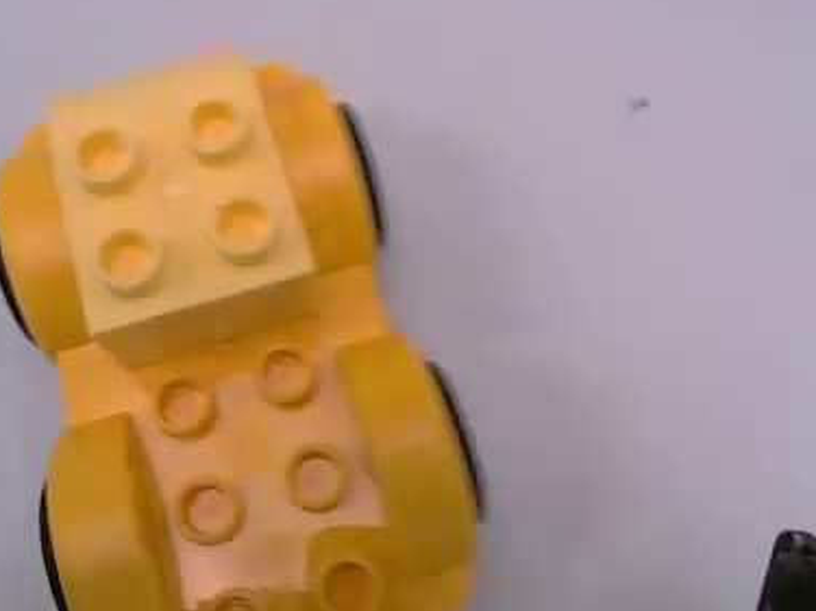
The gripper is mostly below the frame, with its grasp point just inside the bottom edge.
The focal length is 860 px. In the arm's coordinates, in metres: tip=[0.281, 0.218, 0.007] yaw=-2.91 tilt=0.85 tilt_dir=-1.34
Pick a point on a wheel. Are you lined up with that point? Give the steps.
Wheel: at (440, 381)
Where the gripper would land if it went straight down: (346, 593)
Offset right in the image ≈ 0.015 m
Offset up in the image ≈ 0.031 m
Image right, in the arm's axes = (cos(yaw), sin(yaw)) = (cos(-2.91), sin(-2.91)) = (-0.973, -0.230)
Image up, in the arm's axes = (-sin(yaw), cos(yaw)) = (0.230, -0.973)
Move = offset right * image right + offset up * image up = 0.015 * (-0.973, -0.230) + 0.031 * (0.230, -0.973) = (-0.007, -0.034) m
New position = tip + move = (0.281, 0.218) + (-0.007, -0.034) = (0.274, 0.184) m
Distance to move = sqrt((-0.007)^2 + (-0.034)^2) = 0.035 m
Lined up (within 0.02 m)? 0.035 >= 0.02, so no
